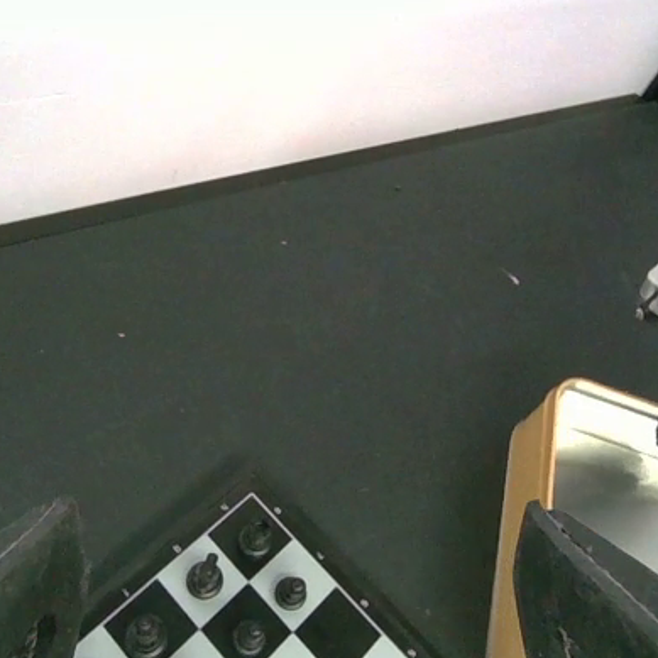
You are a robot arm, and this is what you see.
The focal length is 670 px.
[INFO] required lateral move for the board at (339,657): right
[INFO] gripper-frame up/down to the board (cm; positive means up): -21
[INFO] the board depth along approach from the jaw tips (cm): 14
